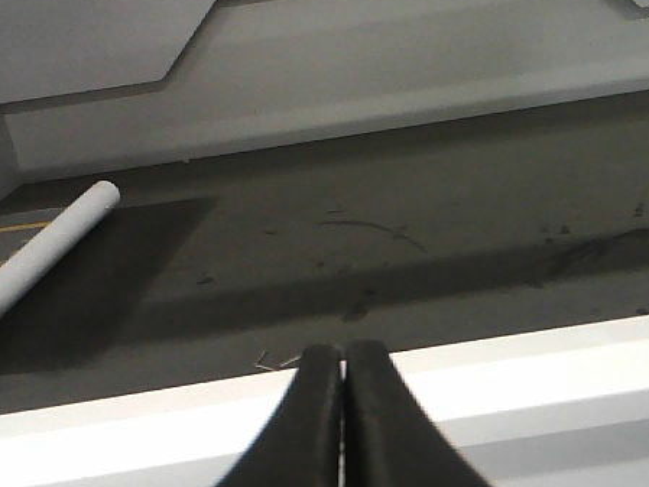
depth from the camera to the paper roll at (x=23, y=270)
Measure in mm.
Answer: The estimated depth of the paper roll at (x=23, y=270) from the camera is 643 millimetres.
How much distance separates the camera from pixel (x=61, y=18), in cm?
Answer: Pixel (x=61, y=18) has a depth from the camera of 100.3 centimetres.
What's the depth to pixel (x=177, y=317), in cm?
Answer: The depth of pixel (x=177, y=317) is 56.9 centimetres.
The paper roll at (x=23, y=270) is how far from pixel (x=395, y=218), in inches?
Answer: A string stretched from pixel (x=395, y=218) to the paper roll at (x=23, y=270) would measure 13.7 inches.
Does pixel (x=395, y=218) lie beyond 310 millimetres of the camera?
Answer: Yes.
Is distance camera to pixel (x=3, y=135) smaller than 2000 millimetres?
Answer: Yes.
